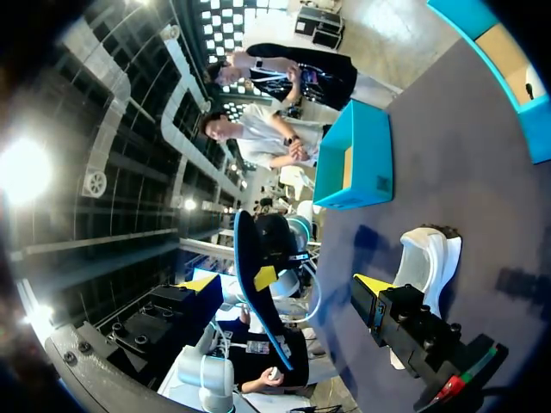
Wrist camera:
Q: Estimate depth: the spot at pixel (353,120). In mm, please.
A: Maybe 449 mm.
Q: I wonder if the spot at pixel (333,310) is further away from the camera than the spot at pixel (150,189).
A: No.
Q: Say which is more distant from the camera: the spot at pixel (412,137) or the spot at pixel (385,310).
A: The spot at pixel (412,137) lies farther out.
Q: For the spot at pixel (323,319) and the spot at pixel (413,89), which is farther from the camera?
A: My answer is the spot at pixel (323,319).
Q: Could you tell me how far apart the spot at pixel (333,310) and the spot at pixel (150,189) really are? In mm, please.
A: Looks like 5581 mm.
